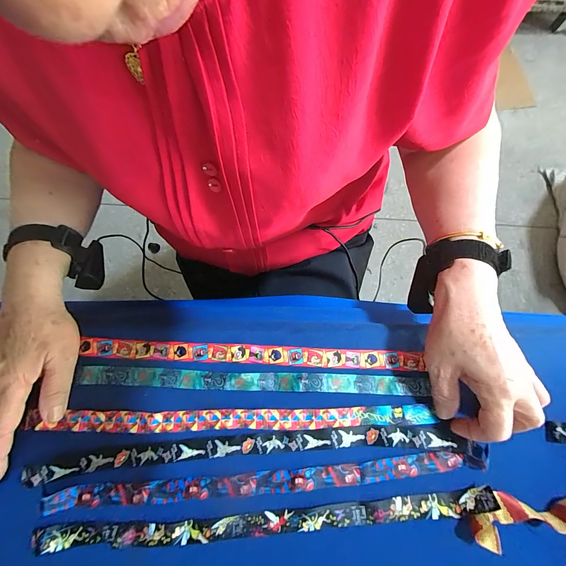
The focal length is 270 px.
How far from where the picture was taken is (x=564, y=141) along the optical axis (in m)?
1.335

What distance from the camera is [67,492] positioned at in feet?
0.886

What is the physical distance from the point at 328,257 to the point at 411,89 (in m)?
0.240

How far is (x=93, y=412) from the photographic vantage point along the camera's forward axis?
0.967 ft

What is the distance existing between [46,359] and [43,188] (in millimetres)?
203

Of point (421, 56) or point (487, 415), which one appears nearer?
point (421, 56)

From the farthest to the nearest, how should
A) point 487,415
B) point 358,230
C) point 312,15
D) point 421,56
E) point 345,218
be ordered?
point 358,230 → point 345,218 → point 487,415 → point 421,56 → point 312,15

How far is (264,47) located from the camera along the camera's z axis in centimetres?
16.1

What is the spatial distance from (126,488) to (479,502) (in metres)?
0.346

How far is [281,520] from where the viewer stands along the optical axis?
0.269 meters

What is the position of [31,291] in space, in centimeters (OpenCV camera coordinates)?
(-26.6, 0.9, 28.9)

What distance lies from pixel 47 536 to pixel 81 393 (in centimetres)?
12.6

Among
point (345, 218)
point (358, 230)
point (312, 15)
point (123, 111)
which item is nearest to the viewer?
point (312, 15)

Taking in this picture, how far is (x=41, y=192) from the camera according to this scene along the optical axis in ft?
1.071

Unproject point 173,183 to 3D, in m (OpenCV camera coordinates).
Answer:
(-0.092, -0.084, 0.231)

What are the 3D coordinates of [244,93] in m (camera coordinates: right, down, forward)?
(-0.025, -0.123, 0.178)

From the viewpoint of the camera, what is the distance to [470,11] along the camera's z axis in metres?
0.166

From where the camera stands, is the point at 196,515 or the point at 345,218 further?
the point at 345,218

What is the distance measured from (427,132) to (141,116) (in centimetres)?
23.5

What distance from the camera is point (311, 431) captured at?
0.950 feet

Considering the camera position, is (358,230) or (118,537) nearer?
(118,537)

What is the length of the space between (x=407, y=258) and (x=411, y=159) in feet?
2.725

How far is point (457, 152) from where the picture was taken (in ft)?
0.948
